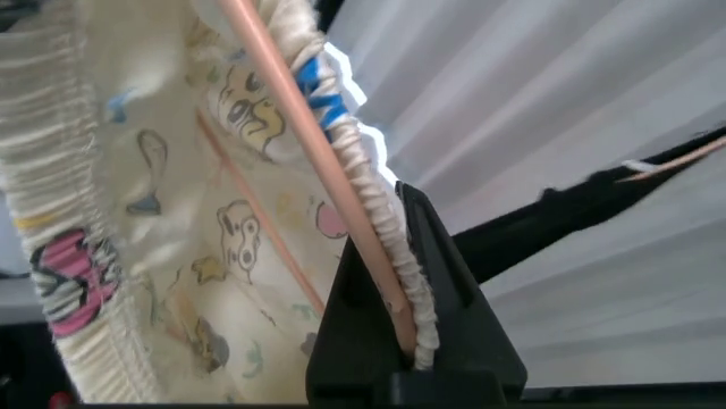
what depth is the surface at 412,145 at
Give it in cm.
128.4 cm from the camera.
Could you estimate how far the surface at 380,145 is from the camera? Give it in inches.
The depth is 55.5 in.
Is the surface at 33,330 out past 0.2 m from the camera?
Yes
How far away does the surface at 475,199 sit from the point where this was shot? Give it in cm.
Depth: 113.5 cm.
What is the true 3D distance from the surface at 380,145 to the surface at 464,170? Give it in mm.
Looks like 389 mm.
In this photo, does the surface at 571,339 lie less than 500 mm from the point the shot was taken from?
No
